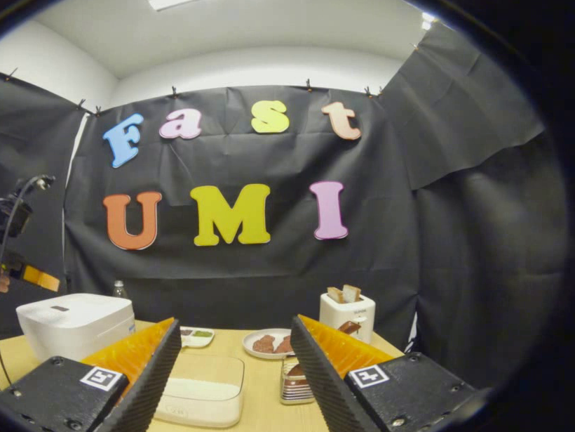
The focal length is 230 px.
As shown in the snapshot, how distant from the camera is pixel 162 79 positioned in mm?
1336

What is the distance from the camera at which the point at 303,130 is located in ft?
3.70

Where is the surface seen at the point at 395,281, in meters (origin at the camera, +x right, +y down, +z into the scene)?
(0.554, 0.338, 0.984)

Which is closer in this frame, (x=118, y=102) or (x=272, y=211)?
(x=272, y=211)

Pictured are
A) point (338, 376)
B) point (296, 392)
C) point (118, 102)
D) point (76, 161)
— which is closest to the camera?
point (338, 376)

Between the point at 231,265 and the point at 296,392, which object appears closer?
the point at 296,392

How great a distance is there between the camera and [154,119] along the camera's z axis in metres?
1.00

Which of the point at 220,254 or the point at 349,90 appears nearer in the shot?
the point at 220,254

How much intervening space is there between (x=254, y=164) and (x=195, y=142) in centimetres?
32.5

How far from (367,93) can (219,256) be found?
150.8cm

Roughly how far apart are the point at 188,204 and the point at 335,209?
686 millimetres

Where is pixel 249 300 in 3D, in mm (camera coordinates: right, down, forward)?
(-158, 427, 936)

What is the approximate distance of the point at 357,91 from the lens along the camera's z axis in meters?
1.30

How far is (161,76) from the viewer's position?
4.418 ft

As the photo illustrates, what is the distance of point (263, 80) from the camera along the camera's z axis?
1.31 m

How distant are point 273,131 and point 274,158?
0.18 meters

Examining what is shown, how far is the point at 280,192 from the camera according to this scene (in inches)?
41.06

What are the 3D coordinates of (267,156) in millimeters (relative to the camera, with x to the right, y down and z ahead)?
(-85, -322, 1055)

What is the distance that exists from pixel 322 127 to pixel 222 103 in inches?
22.66

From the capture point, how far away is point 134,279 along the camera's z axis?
0.83 meters

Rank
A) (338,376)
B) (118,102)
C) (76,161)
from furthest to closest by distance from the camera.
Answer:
1. (118,102)
2. (76,161)
3. (338,376)

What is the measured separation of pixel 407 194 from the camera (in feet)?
3.52

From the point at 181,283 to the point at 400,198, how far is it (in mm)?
1179
